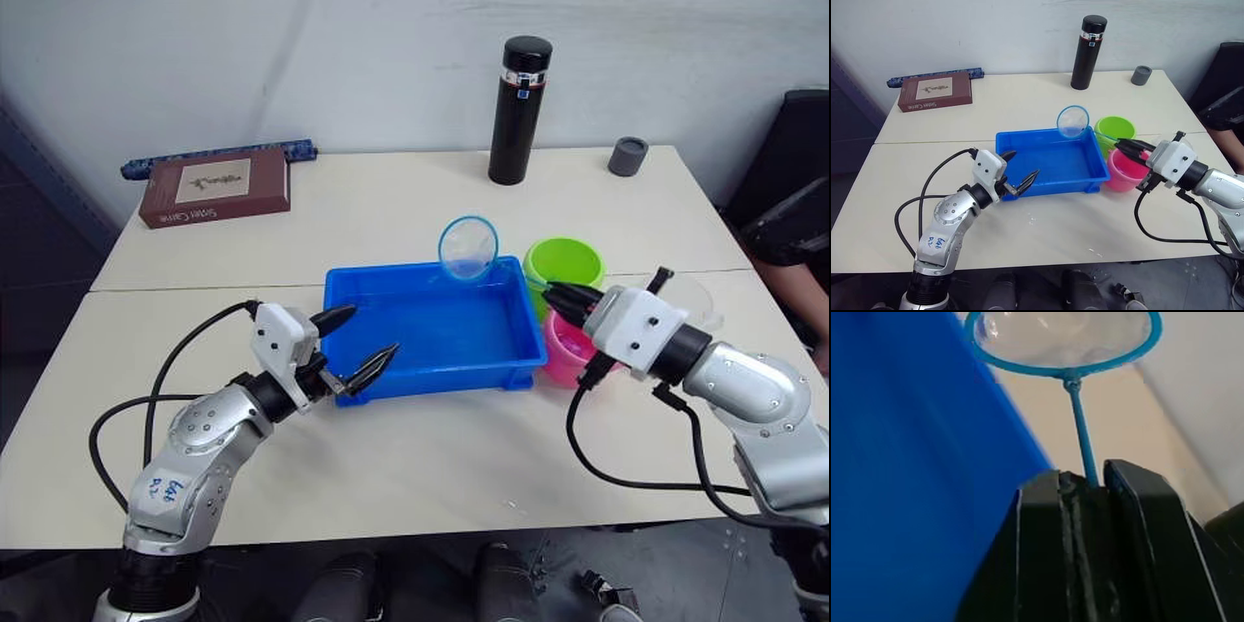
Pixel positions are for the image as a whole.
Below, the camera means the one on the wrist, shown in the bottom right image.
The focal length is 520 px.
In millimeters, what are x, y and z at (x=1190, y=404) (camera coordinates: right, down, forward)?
(191, -79, 638)

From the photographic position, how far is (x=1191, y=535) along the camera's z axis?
68mm

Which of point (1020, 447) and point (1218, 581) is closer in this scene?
point (1218, 581)

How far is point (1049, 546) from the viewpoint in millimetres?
65

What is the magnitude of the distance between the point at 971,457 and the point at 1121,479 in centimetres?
22.6

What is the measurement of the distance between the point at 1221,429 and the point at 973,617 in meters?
0.612

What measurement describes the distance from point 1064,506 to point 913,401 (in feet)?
0.842

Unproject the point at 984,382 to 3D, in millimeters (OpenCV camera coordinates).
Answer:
(-29, -47, 288)

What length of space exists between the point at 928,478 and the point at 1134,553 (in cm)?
24.2

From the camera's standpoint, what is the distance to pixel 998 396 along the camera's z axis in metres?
0.286

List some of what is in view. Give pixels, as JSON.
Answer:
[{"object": "small blue-rimmed net", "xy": [1061, 323]}]

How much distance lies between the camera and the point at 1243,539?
0.489 m

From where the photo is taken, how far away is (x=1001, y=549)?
0.067m

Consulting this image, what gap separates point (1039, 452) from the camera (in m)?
0.278

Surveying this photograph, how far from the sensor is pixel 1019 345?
188mm

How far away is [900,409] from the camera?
0.308 m

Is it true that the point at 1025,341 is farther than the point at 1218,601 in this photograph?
Yes
